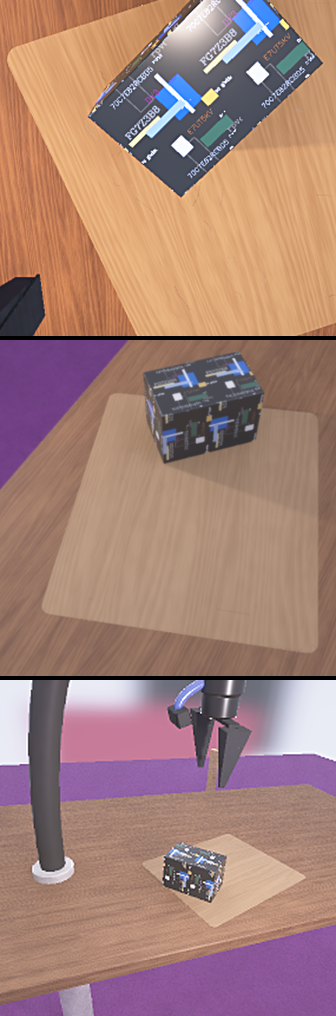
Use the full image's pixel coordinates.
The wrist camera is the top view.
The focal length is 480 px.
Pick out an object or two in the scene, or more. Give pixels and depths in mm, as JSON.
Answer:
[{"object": "box", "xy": [204, 82], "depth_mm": 265}]

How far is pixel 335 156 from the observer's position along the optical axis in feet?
1.194

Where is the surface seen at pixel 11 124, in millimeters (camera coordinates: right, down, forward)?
(-110, -32, 358)

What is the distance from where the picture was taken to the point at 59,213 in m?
0.384

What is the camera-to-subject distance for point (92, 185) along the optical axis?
37.5 centimetres

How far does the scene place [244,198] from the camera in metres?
0.378

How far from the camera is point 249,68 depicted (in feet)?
0.860

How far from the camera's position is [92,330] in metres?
0.424

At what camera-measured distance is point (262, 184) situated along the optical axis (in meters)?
0.373

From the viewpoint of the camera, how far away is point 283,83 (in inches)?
10.42
